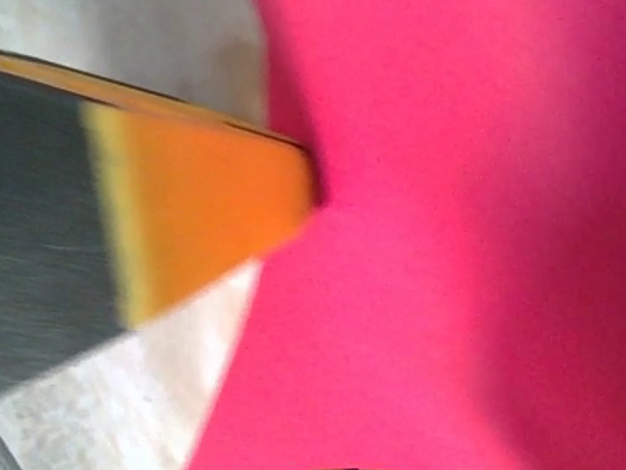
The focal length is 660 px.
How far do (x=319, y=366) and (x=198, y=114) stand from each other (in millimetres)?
57

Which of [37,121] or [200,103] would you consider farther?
[200,103]

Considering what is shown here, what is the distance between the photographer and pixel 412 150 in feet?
0.34

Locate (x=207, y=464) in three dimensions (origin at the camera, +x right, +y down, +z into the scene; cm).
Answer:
(-3.2, 6.9, 19.9)

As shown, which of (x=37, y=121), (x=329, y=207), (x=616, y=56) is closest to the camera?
(x=616, y=56)

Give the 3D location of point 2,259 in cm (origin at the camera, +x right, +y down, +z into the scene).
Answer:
(-4.7, 0.4, 10.3)

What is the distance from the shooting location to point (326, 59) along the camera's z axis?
11.6cm

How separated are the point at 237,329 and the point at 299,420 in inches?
1.15

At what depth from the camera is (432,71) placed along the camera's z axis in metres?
0.10

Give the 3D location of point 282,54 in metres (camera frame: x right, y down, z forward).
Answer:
(-0.006, -0.034, 0.126)

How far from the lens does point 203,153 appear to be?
0.348 feet

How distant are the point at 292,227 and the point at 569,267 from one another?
51mm

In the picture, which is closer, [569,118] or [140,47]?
[569,118]

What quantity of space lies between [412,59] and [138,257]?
51 mm

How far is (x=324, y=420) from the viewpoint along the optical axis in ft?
0.47

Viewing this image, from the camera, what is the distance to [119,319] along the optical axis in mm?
104

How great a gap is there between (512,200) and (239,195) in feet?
0.15

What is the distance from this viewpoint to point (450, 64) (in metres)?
0.09

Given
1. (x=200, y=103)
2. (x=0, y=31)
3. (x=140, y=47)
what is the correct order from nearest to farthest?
1. (x=200, y=103)
2. (x=140, y=47)
3. (x=0, y=31)

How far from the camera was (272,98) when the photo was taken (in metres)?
0.13

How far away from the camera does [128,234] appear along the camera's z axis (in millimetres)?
101

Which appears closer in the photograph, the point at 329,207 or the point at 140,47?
the point at 329,207

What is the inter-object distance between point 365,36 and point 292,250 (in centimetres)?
4.9
